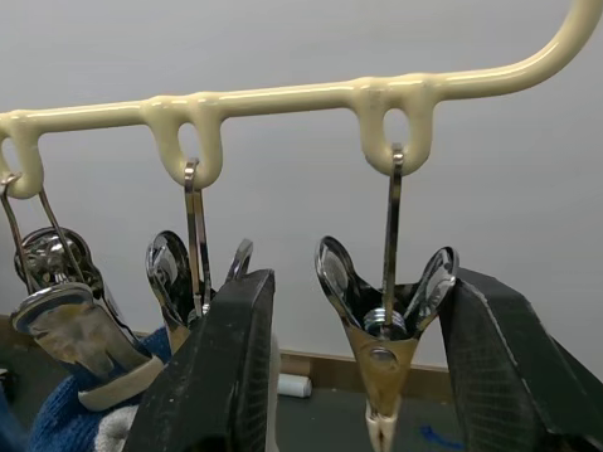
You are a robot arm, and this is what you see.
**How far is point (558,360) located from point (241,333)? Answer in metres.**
About 0.045 metres apart.

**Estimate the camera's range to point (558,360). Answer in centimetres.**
6.7 centimetres or so.

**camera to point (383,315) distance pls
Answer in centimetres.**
10.4 centimetres or so.

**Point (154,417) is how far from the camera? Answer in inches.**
Point (154,417) sits about 2.5 inches away.

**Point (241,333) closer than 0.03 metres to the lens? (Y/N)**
N.

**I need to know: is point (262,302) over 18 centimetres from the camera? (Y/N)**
N.

